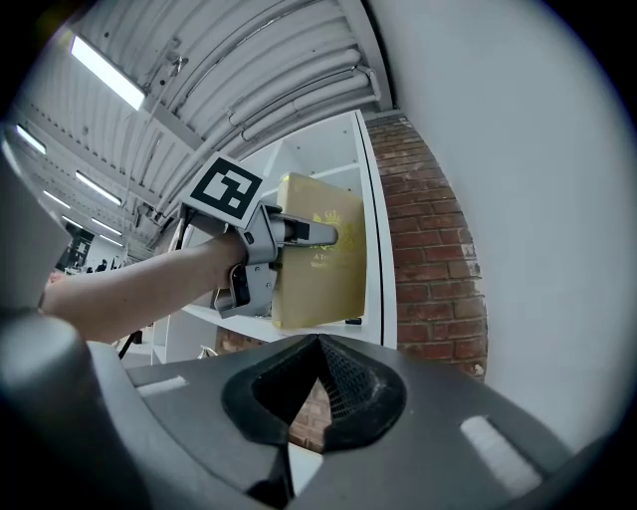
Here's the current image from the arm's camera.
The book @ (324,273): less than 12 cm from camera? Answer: no
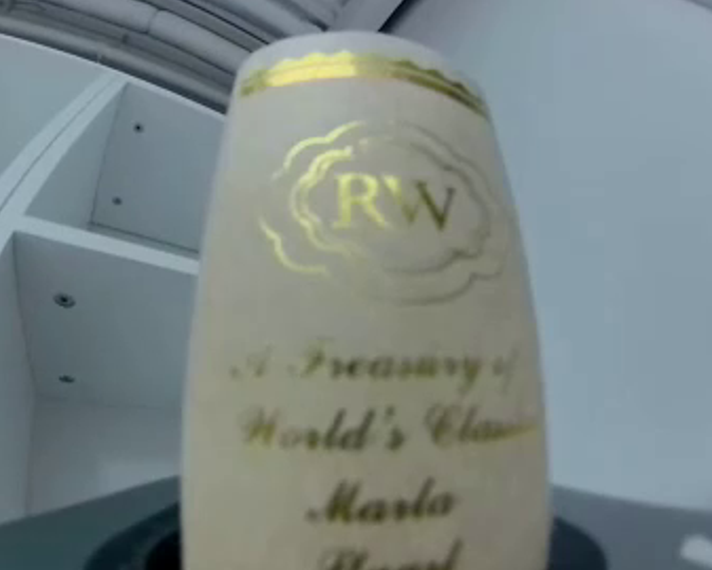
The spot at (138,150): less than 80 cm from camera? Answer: yes
